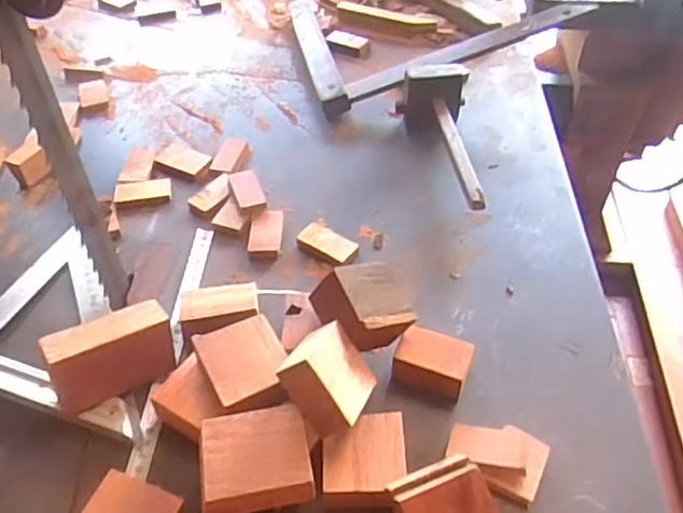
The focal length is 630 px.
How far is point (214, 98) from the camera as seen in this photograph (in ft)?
2.549

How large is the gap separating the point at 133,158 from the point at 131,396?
30.5 cm

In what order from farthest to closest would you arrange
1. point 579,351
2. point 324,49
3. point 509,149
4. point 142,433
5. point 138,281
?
point 324,49 → point 509,149 → point 138,281 → point 579,351 → point 142,433

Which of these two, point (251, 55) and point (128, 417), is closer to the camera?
point (128, 417)

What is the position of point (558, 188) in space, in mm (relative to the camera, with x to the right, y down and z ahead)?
(222, -70, 649)

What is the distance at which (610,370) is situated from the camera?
19.56 inches

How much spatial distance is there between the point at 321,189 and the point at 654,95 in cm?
103.3

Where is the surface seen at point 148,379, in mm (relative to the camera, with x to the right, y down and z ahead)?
(-145, 93, 476)

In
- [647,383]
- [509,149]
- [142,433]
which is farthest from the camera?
[647,383]

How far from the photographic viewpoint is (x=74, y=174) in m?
0.455

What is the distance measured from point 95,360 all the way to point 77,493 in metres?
0.091

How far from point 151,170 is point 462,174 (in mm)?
324

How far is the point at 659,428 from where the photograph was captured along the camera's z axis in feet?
4.511

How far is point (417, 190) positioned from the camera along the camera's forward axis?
2.137 feet

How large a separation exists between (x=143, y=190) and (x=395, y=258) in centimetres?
26.8

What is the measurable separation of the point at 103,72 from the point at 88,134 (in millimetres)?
129

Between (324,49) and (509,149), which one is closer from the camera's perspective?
(509,149)

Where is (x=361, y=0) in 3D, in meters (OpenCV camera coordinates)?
(0.029, -0.377, 0.935)

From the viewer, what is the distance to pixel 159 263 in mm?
583

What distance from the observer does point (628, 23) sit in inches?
42.62

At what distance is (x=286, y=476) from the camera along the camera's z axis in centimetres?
38.4

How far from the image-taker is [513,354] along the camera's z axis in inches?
20.03

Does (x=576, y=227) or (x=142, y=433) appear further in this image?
(x=576, y=227)
